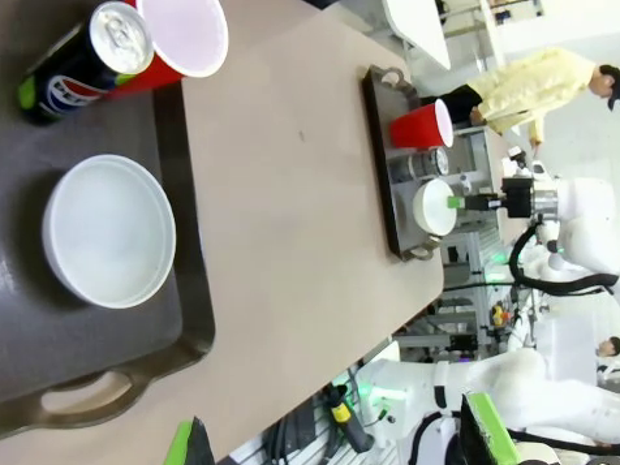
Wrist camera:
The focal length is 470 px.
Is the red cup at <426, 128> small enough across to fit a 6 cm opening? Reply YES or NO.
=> NO
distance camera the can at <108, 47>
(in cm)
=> 26.8 cm
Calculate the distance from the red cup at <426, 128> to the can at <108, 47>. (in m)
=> 0.784 m
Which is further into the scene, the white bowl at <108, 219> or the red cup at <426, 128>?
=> the red cup
